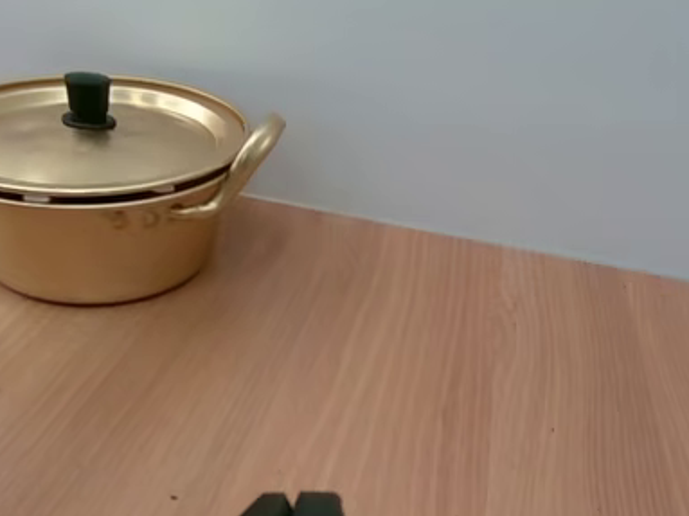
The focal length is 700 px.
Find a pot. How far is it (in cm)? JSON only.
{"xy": [85, 209], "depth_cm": 31.4}
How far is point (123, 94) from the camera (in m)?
0.430
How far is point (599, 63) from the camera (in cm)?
41.0
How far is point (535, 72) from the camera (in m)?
0.420
